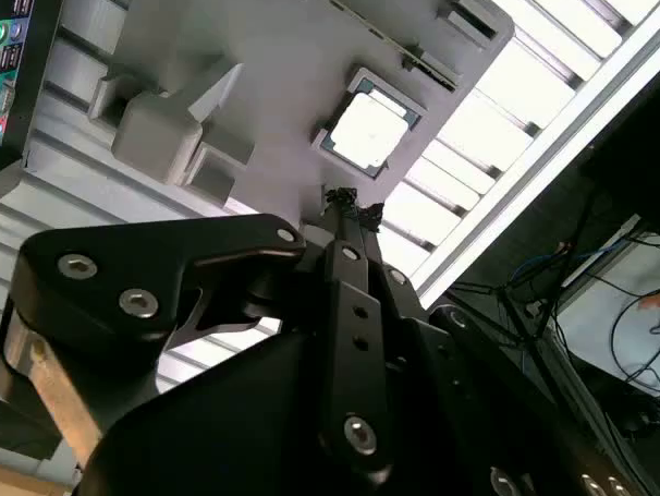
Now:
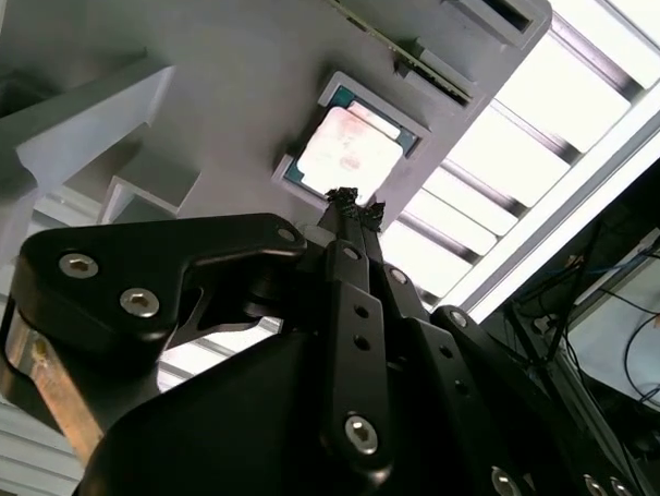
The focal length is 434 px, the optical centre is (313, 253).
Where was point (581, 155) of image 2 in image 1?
[540, 130]
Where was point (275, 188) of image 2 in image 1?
[312, 154]
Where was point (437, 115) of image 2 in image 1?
[432, 98]
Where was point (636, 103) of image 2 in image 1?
[579, 91]
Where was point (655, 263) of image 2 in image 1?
[638, 248]
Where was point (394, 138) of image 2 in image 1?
[402, 116]
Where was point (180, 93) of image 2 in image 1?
[245, 83]
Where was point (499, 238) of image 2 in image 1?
[481, 196]
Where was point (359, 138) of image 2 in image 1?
[377, 116]
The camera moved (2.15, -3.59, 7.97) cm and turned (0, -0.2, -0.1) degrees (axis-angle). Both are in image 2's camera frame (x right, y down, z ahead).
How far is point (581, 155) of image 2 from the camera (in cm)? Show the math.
Same point in image 1: (540, 130)
Lens distortion: small
Corrected for the turn = (540, 130) rotated by (0, 0.2, 0.1) degrees = (542, 130)
Parallax in x = 542 − 581 = -39 px
Pixels from centre = 542 − 313 = 229 px
Depth = (focal length × move right − pixels from centre × move ahead) ÷ parallax = (434 × 2.15 − 229 × 7.97) ÷ (-39) = (933.1 − 1825.13) ÷ (-39) = -892.03 ÷ (-39) = 22.9 cm
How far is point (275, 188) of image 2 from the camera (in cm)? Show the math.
Same point in image 1: (312, 154)
Lens distortion: small
Corrected for the turn = (312, 154) rotated by (0, 0.2, 0.1) degrees = (314, 154)
Parallax in x = 314 − 275 = 39 px
Pixels from centre = 314 − 313 = 1 px
Depth = (focal length × move right − pixels from centre × move ahead) ÷ parallax = (434 × 2.15 − 1 × 7.97) ÷ 39 = (933.1 − 7.97) ÷ 39 = 925.13 ÷ 39 = 23.7 cm
